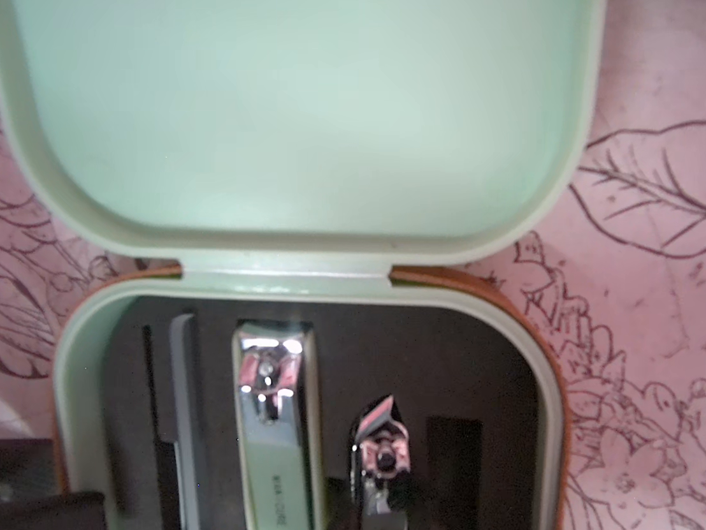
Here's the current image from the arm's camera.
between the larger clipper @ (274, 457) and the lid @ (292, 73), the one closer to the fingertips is the larger clipper.
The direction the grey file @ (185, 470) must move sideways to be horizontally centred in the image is right.
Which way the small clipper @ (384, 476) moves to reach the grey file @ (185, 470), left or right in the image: left.
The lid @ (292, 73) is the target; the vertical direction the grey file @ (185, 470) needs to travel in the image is up.
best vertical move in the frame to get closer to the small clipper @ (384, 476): up
